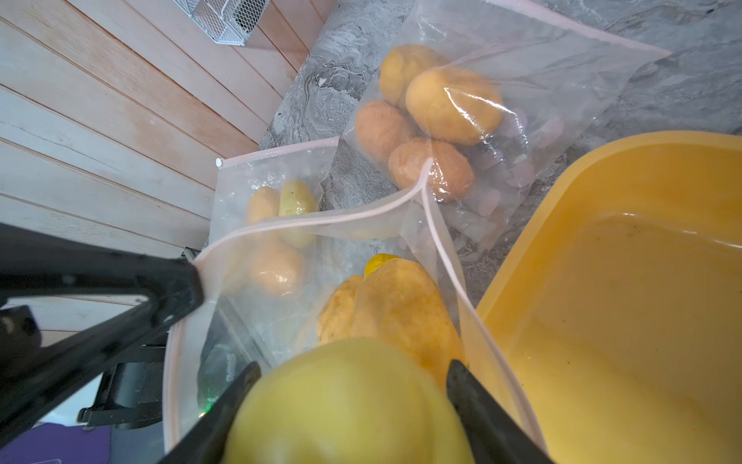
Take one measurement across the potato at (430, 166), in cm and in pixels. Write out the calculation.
Physical span ≈ 8.7 cm
Edge pixels: (391, 155), (473, 180)
Span in pixels = √((473 - 391)² + (180 - 155)²) = 86 px
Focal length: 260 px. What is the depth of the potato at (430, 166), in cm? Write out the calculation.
Depth = focal length · physical span / span in pixels = 260 · 8.7 / 86 = 26.3 cm
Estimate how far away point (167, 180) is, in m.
0.542
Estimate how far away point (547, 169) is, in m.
0.242
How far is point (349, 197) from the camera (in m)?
0.368
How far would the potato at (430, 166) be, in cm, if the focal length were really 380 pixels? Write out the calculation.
Depth = focal length · physical span / span in pixels = 380 · 8.7 / 86 = 38.4 cm
